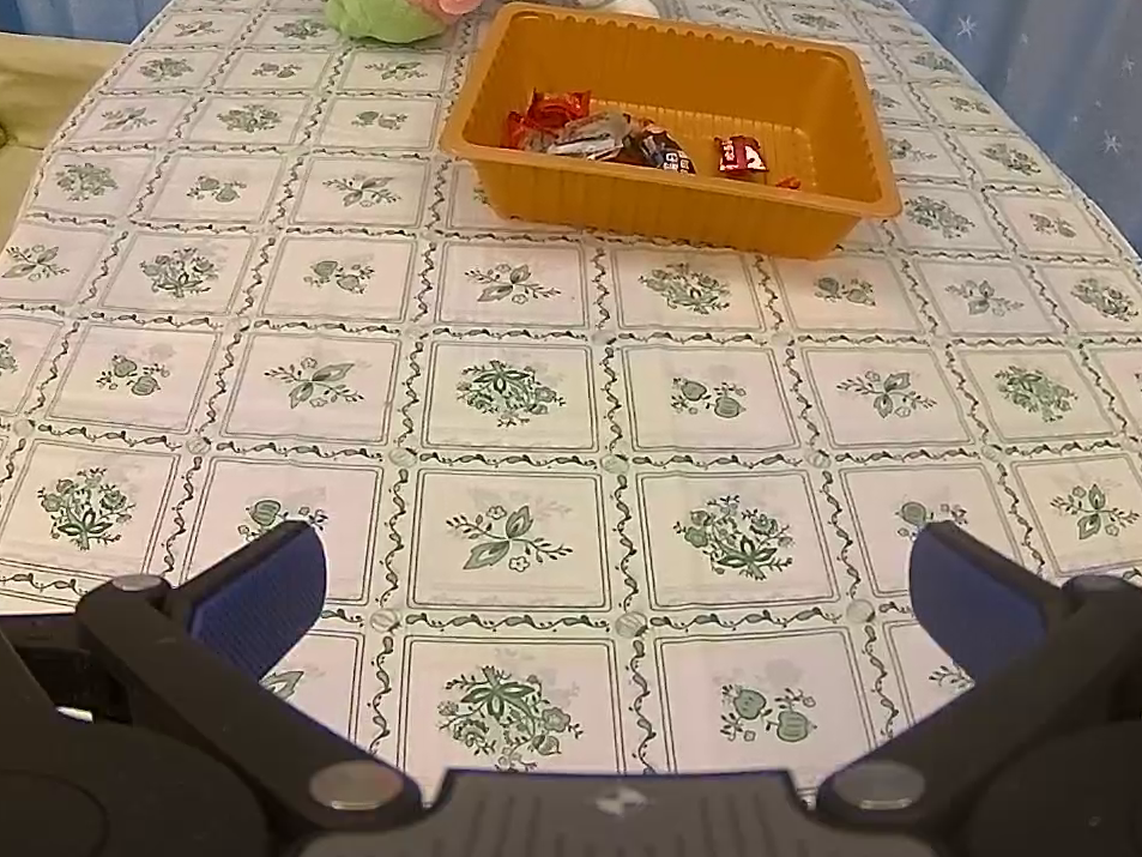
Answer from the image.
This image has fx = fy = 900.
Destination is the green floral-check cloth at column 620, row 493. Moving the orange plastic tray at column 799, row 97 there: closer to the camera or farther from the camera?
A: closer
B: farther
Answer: A
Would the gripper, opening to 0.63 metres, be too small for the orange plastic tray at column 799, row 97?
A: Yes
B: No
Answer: B
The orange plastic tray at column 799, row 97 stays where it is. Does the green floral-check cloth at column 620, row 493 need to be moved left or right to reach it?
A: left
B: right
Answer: B
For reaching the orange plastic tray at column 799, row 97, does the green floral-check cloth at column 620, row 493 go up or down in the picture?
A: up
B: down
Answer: A
